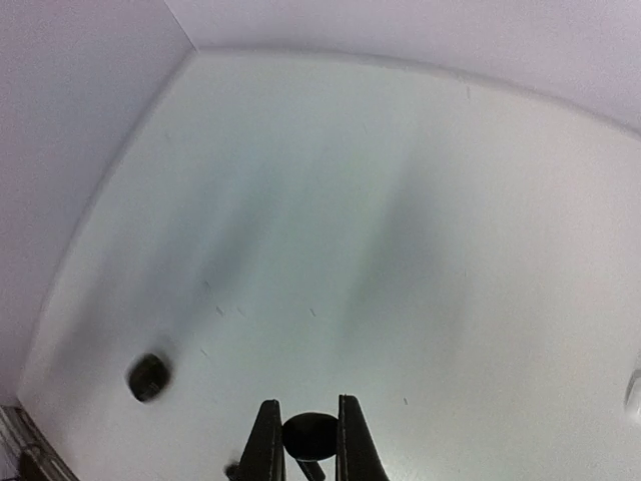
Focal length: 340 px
Say how far the surface at <493, 98> is from the black earbud near <311, 432>.
Options: 222 millimeters | 470 millimeters
470 millimeters
What depth would a depth sensor at the camera report for the black earbud near <311, 432>?
Options: 25 millimeters | 95 millimeters | 186 millimeters | 48 millimeters
95 millimeters
Depth reading at the surface at <562, 98>?
Options: 186 millimeters | 340 millimeters
340 millimeters
whether the surface at <195, 413> is farther from the viewer than the surface at <297, 120>
Options: No | Yes
No
In this picture, how far from the camera is the surface at <469, 147>?
Options: 184 millimeters | 393 millimeters | 86 millimeters
393 millimeters
Where along the depth axis is the surface at <200, 13>, counting from the camera?
Options: 469 millimeters | 242 millimeters
469 millimeters
What's the depth of the surface at <493, 98> in this frame?
Options: 826 millimeters | 403 millimeters
403 millimeters
Depth estimate for the surface at <62, 243>, please.
Options: 235 millimeters | 447 millimeters
447 millimeters
